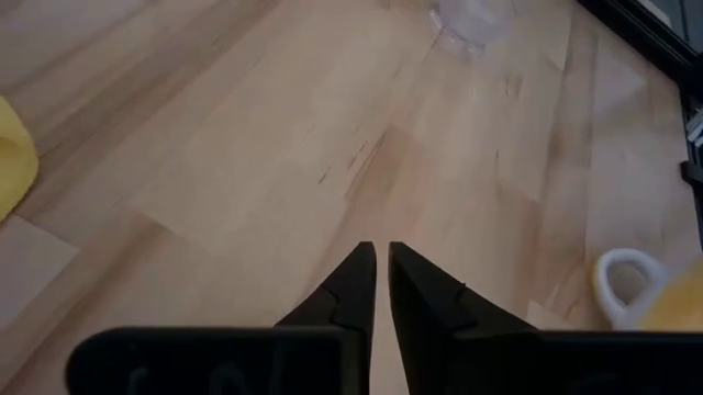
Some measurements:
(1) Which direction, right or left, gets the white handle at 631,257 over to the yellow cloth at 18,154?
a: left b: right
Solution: a: left
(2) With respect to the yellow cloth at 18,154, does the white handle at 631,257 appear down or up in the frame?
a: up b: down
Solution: b: down
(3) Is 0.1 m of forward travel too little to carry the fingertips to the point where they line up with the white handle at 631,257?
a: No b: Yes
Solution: b: Yes
